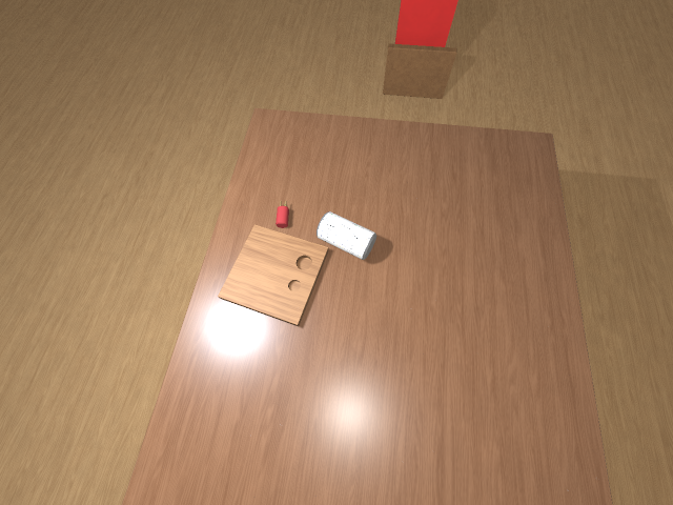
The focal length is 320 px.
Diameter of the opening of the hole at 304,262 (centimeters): 3.5 cm
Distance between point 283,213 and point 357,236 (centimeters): 19.2 cm
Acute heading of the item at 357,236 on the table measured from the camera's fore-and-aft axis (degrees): 57 degrees
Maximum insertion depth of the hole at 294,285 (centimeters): 0.9 cm
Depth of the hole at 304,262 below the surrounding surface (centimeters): 1.3 cm
